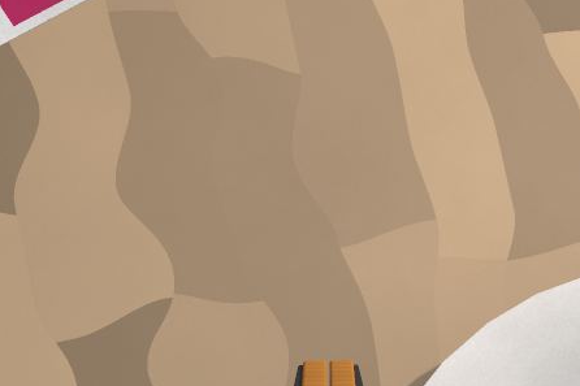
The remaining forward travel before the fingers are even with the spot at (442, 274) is 3.5 centimetres.
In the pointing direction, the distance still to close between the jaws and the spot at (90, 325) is 1.7 centimetres.
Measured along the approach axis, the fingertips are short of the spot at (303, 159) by 4.5 centimetres.
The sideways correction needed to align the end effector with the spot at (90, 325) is 6.6 centimetres left.
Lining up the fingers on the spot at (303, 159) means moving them 0.7 centimetres left and 5.1 centimetres up.
